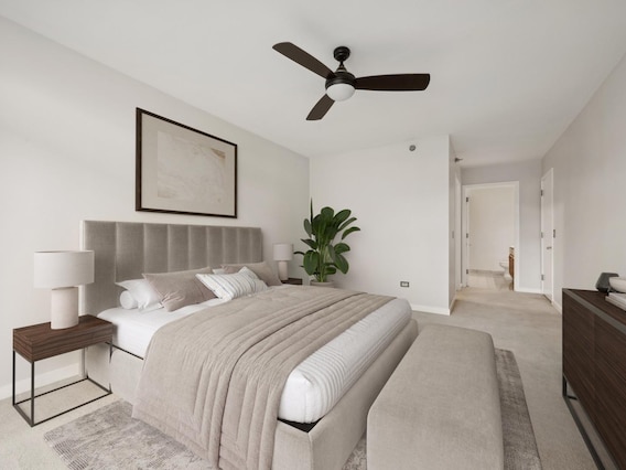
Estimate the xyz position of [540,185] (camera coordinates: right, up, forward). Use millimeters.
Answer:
(4415, 955, 5579)

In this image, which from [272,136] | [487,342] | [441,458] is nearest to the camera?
[441,458]

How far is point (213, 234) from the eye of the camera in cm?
331

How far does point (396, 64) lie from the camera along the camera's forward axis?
2435 millimetres

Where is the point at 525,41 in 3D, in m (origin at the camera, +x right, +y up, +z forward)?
(1.59, 1.46, 2.16)

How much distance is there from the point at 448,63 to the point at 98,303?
358 cm

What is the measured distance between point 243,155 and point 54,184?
212 centimetres

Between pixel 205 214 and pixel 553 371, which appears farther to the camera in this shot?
pixel 205 214

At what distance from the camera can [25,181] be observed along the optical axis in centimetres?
203

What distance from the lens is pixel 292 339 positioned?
5.21 ft

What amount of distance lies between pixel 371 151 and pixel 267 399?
14.2ft

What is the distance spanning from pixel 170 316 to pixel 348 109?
2832mm

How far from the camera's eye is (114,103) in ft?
8.26

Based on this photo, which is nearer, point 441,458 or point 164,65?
point 441,458

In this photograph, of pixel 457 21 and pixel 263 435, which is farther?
pixel 457 21

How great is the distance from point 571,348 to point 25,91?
422 centimetres

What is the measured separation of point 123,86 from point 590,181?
4757mm

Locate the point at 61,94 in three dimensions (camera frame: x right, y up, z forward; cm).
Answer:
(-200, 112, 220)

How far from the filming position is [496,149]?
4895mm

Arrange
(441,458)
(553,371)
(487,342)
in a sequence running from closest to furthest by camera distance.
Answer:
(441,458)
(487,342)
(553,371)

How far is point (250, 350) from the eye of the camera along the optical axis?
1458 millimetres

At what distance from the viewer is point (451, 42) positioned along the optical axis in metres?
2.17

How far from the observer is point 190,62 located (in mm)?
2407
